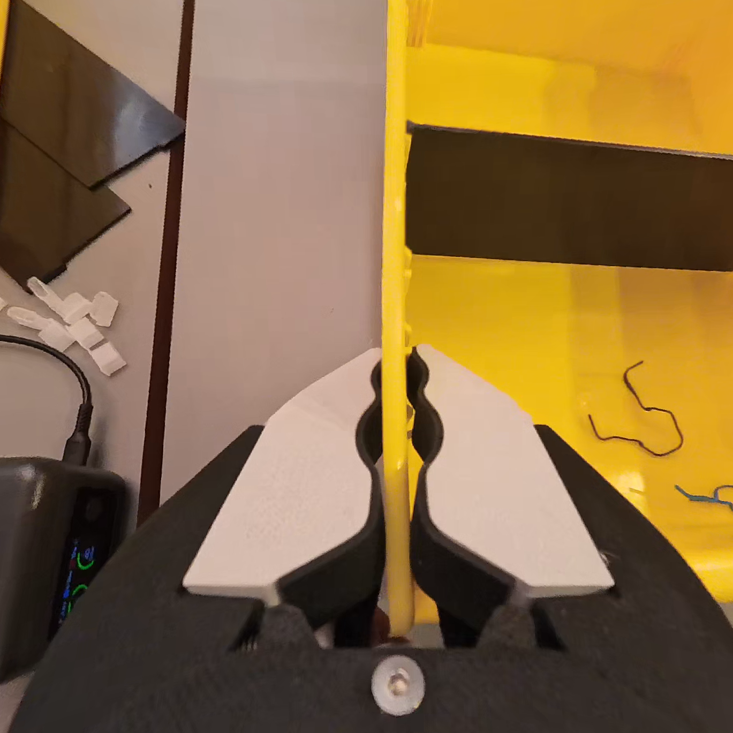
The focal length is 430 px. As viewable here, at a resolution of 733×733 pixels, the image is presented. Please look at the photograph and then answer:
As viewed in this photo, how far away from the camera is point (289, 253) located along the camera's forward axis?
25.4 centimetres

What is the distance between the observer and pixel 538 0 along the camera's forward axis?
0.221 m

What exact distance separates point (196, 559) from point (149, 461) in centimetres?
17.7

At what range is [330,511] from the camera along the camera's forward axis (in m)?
0.074

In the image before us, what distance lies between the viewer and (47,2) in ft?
1.101

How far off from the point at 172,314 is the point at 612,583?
9.79 inches

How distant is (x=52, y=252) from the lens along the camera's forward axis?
10.43 inches

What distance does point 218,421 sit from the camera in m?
0.221

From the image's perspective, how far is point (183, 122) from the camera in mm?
297

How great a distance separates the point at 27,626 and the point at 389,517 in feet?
0.470

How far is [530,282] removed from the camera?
207 mm

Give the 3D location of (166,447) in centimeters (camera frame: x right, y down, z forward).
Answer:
(-9.5, 4.1, 21.6)

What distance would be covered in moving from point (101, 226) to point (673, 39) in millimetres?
340

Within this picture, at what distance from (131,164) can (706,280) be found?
0.338 m

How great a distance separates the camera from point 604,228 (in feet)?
0.612

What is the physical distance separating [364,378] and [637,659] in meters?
0.076

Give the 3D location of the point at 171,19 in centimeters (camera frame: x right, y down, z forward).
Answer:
(-13.5, -24.4, 33.1)

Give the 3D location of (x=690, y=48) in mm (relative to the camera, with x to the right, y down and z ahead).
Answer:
(183, -177, 236)
